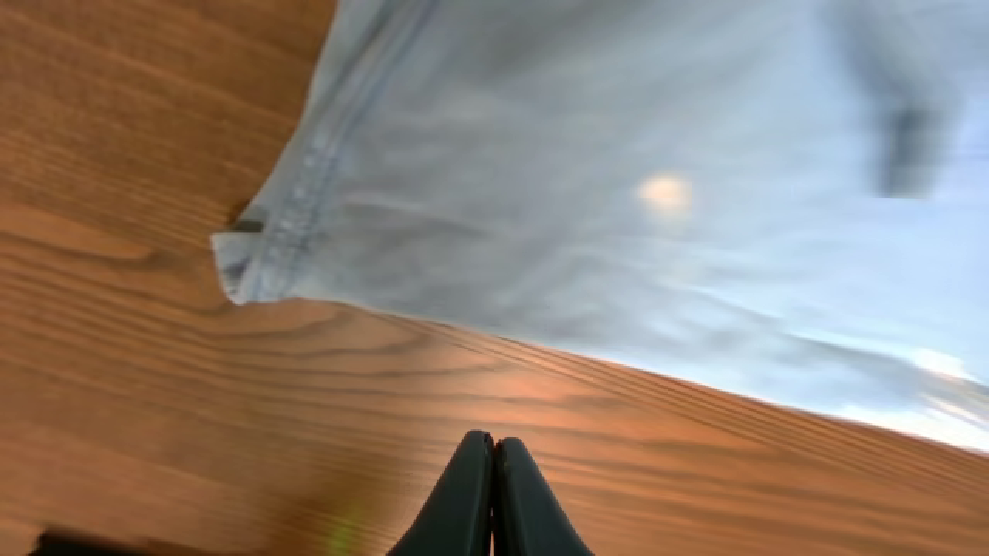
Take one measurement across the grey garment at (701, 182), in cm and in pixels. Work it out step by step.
Actual size ≈ 19.9 cm
Endpoints: (307, 105), (941, 229)
Apparent size = √((941 - 307)² + (229 - 105)²) = 646 px
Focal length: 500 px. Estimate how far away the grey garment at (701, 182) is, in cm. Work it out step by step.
Distance = focal length · actual size / apparent size = 500 · 19.9 / 646 = 15.4 cm
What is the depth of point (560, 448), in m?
0.214
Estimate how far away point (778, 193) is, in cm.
15.4
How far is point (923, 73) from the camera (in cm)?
13.5
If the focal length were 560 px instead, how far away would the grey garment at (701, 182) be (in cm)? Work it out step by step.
Distance = focal length · actual size / apparent size = 560 · 19.9 / 646 = 17.3 cm
